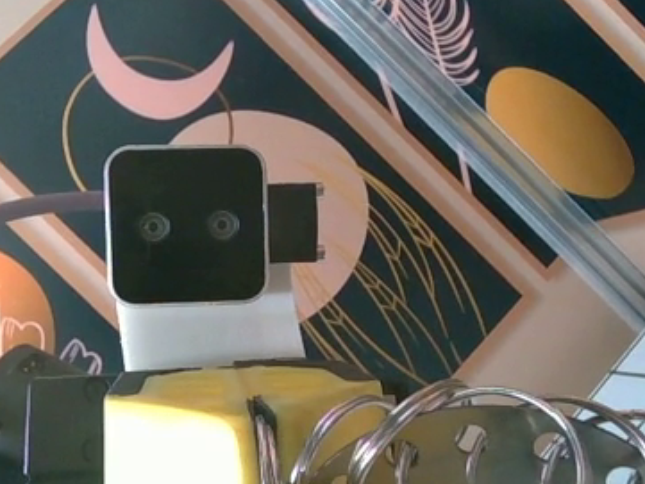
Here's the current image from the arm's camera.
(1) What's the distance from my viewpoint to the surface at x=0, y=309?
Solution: approx. 28.4 inches
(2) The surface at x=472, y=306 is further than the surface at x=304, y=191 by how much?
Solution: approx. 25.0 inches
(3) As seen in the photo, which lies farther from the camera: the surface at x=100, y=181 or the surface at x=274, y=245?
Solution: the surface at x=100, y=181
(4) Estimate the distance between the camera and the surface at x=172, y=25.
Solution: approx. 31.3 inches
